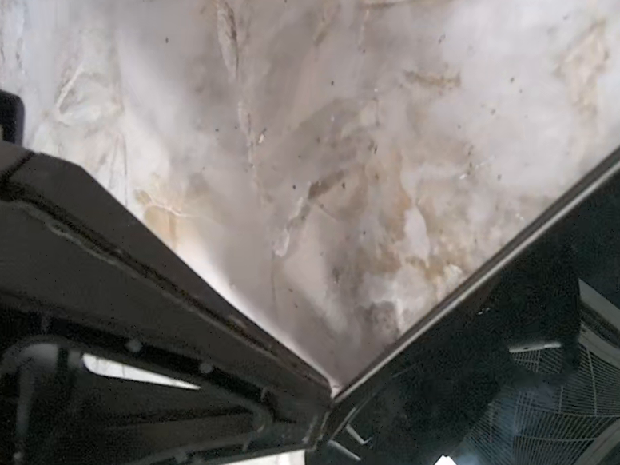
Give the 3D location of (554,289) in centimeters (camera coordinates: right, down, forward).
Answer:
(4.9, 1.1, 10.2)

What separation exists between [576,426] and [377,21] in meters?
0.112

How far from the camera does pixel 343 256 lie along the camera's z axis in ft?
0.507

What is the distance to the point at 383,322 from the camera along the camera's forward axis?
0.141m

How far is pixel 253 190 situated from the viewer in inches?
7.48

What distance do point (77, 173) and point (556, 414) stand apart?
0.112 meters

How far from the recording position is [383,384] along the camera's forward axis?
0.132 meters

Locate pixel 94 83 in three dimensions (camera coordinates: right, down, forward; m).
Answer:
(-0.103, -0.067, 0.300)

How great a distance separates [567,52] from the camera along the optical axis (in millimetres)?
110

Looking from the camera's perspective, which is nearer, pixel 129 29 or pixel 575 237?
pixel 575 237

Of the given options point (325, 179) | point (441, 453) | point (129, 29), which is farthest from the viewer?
point (129, 29)

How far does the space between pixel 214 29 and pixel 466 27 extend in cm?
11.6

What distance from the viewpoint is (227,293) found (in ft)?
0.645

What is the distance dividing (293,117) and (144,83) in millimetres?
107

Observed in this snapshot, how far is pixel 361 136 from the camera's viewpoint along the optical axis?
15.4 cm

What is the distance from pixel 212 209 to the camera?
0.208 metres

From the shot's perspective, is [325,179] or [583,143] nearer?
[583,143]

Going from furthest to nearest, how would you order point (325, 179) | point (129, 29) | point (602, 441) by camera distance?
point (129, 29) → point (325, 179) → point (602, 441)

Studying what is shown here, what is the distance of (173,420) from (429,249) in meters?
0.073

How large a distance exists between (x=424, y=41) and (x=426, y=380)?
0.263ft

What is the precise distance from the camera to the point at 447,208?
12.9 cm

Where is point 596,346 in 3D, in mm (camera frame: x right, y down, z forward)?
(55, 20, 93)
